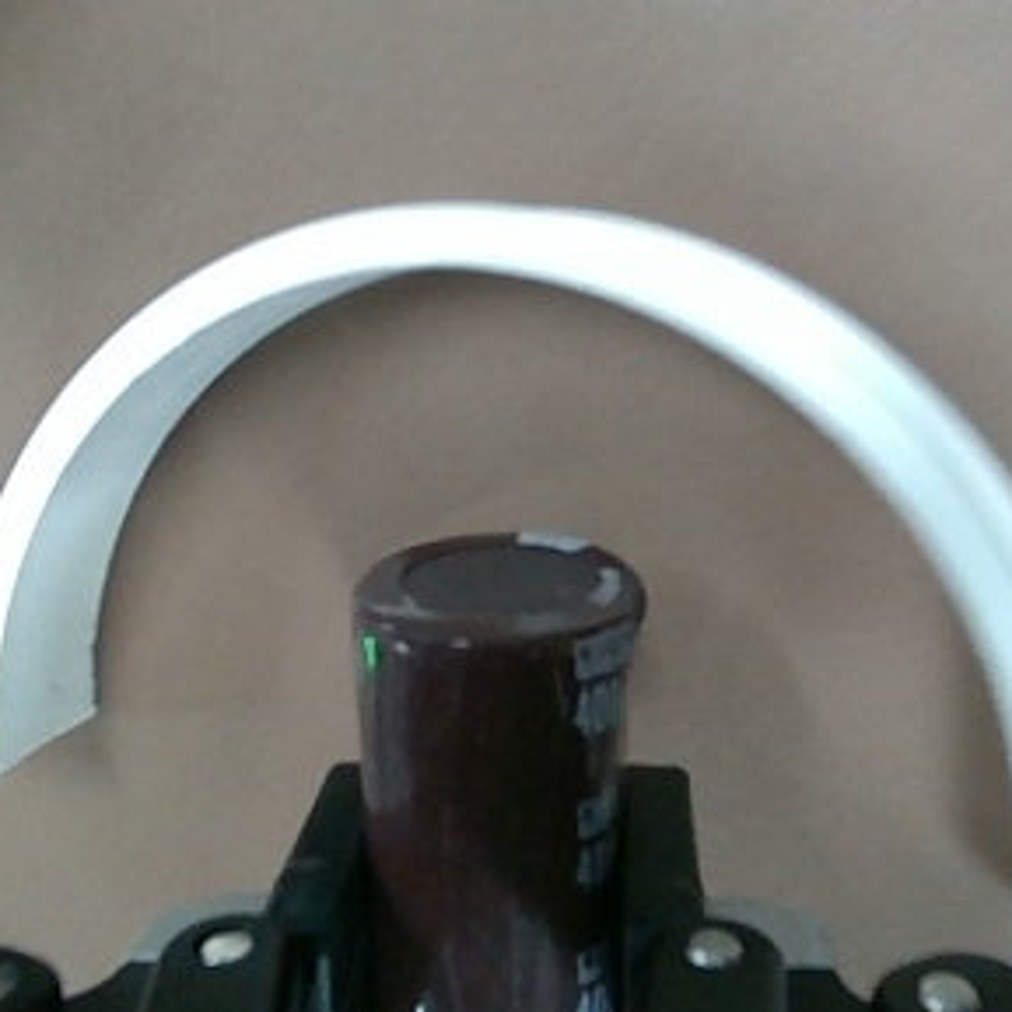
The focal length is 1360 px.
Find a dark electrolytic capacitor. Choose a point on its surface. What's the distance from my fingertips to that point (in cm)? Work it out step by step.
Where the fingertips would meet: pixel (503, 892), depth ~ 16.4 cm
Dark electrolytic capacitor: pixel (498, 842), depth ~ 12.8 cm
Ahead = object depth - fingertip depth = 12.8 - 16.4 = -3.6 cm
Right of the fingertips ~ 0.2 cm
Down from the fingertips ~ -1.8 cm
Total distance = sqrt(ahead**2 + right**2 + down**2) = sqrt((-3.6)**2 + 0.2**2 + (-1.8)**2) = 4.0 cm
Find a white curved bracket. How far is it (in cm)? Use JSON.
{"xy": [509, 239], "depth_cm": 16.7}
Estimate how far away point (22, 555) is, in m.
0.195
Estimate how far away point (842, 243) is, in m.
0.175
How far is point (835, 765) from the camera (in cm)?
18.4
